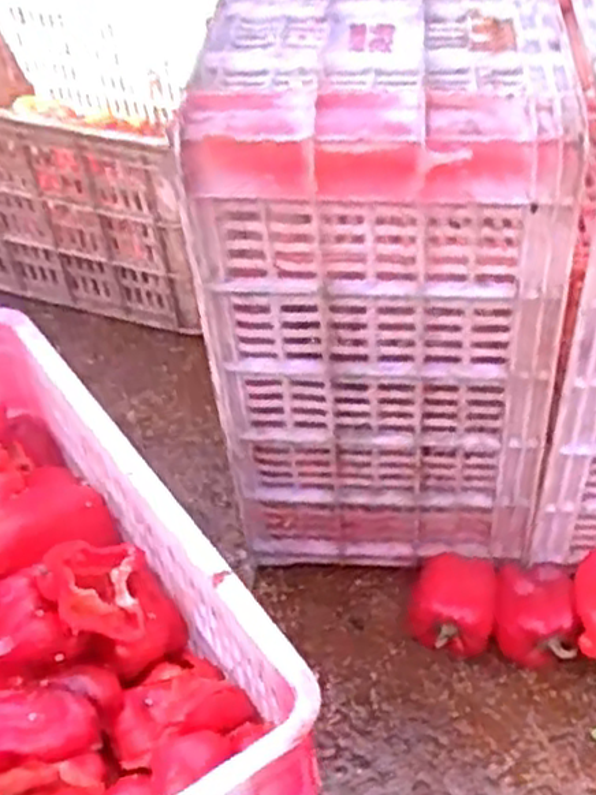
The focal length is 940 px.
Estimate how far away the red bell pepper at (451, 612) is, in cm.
93.9
